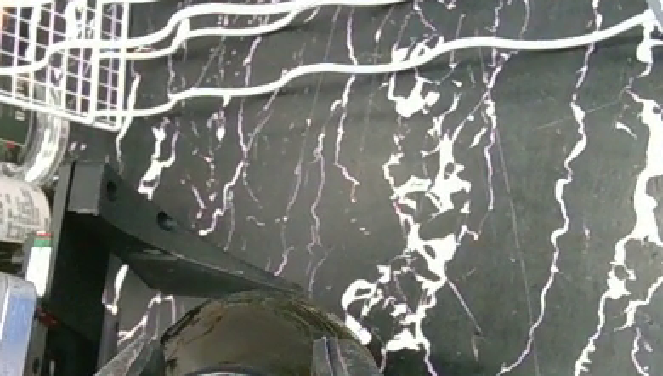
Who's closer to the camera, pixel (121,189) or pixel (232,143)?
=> pixel (121,189)
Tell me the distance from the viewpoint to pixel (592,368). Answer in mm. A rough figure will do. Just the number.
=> 338
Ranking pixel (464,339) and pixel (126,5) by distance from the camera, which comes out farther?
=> pixel (126,5)
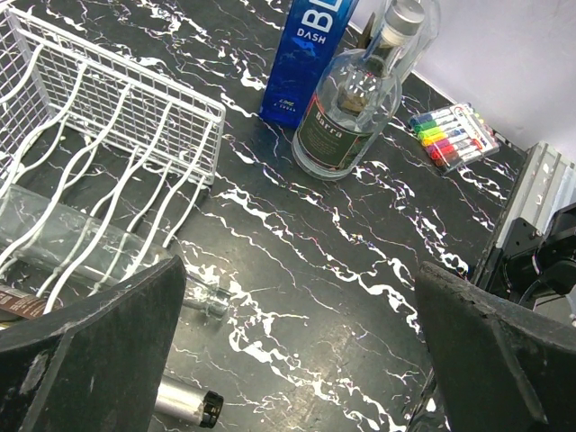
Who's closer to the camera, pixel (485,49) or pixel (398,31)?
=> pixel (398,31)
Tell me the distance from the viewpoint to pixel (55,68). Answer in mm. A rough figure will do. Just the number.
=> 386
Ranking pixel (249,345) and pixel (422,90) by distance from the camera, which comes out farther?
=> pixel (422,90)
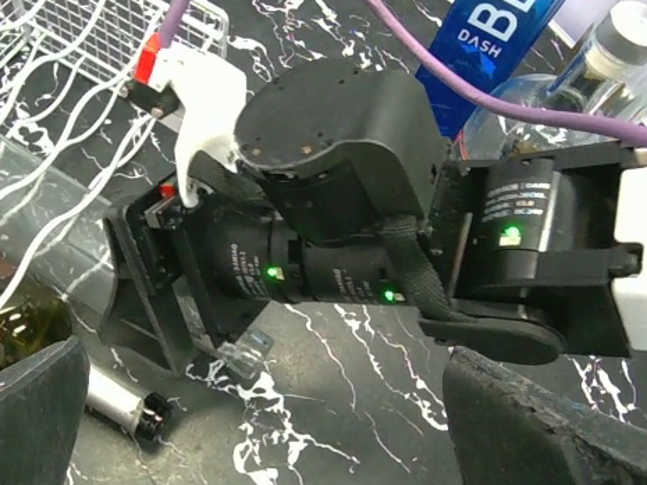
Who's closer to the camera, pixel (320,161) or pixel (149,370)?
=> pixel (320,161)
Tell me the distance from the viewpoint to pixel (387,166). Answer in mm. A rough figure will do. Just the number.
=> 217
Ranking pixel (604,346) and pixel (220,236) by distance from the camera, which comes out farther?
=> pixel (220,236)
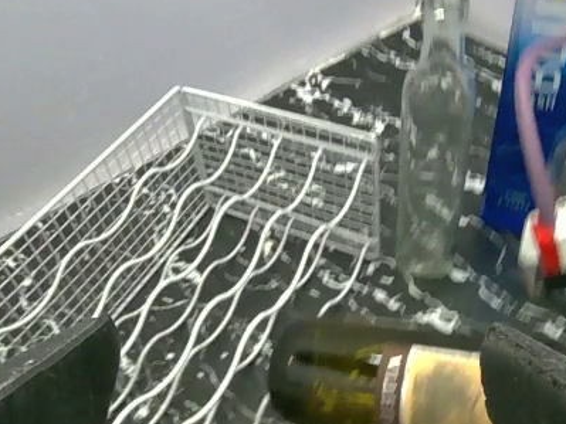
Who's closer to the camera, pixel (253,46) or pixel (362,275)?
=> pixel (362,275)
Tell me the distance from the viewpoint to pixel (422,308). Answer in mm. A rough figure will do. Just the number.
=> 546
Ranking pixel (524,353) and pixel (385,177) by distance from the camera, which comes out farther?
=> pixel (385,177)
